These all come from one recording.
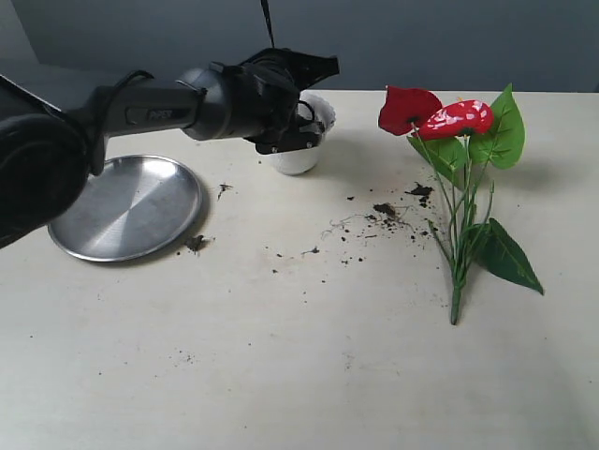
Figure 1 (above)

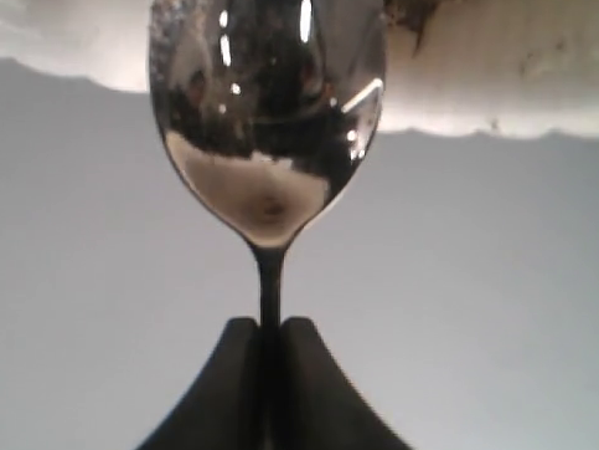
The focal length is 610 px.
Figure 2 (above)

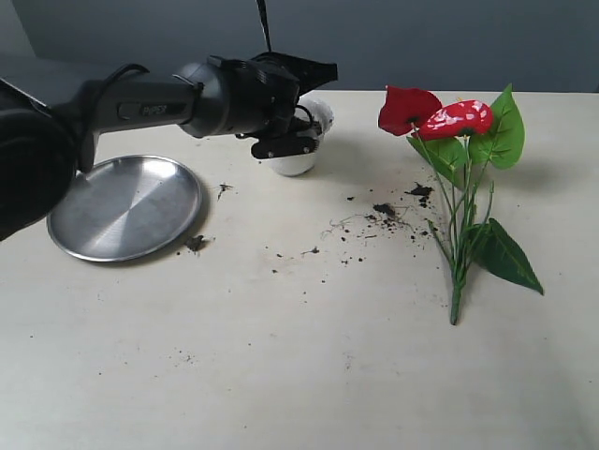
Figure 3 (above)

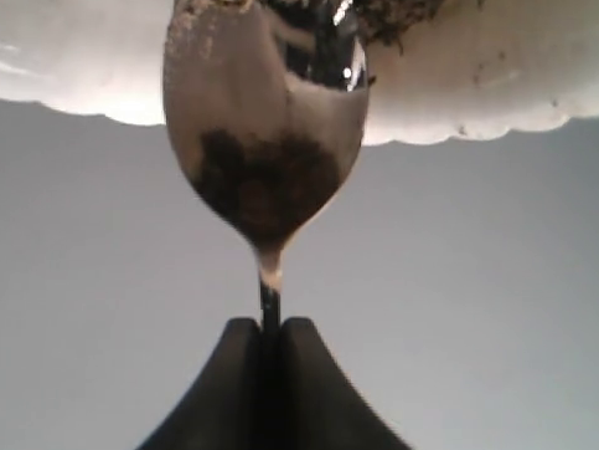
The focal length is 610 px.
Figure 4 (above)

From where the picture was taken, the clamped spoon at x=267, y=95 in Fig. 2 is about 10.5 centimetres away.
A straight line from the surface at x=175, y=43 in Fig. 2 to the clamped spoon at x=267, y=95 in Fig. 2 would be 1.8 centimetres long.
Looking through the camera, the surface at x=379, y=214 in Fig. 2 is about 59.3 centimetres away.
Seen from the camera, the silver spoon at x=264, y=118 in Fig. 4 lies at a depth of 10.5 centimetres.
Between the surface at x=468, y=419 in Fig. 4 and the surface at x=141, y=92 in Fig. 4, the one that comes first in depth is the surface at x=141, y=92 in Fig. 4.
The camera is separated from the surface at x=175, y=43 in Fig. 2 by 10.3 centimetres.
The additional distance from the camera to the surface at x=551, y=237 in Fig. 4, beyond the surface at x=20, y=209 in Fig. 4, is 8.9 centimetres.
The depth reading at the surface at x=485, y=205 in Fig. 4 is 63.0 centimetres.
